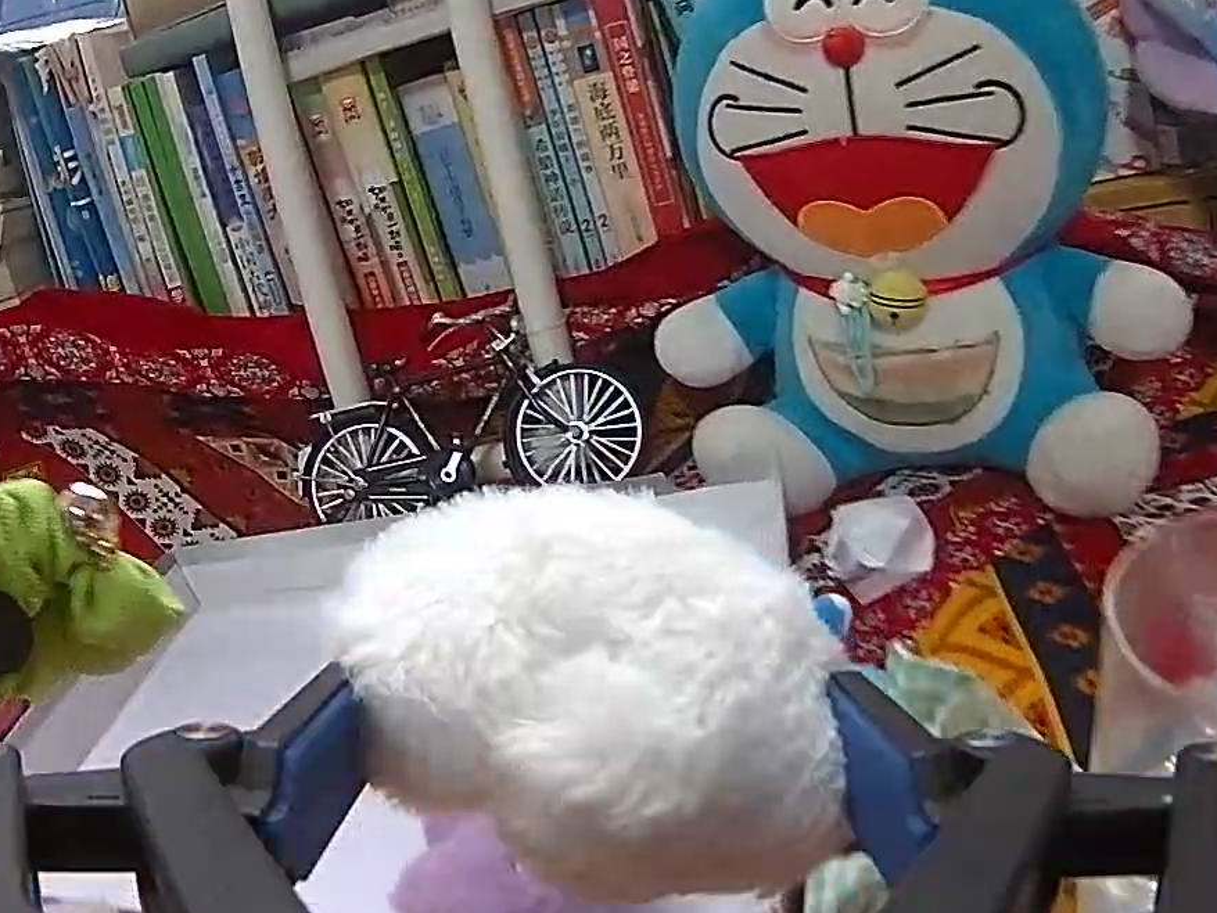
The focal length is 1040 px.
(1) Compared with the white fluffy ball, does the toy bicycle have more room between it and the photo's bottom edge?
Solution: yes
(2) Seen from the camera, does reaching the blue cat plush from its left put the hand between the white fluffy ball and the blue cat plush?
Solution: yes
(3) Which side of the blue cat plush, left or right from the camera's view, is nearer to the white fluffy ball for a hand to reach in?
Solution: left
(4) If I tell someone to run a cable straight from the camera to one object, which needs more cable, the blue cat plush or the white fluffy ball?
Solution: the blue cat plush
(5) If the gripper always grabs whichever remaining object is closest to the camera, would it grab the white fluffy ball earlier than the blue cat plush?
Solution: yes
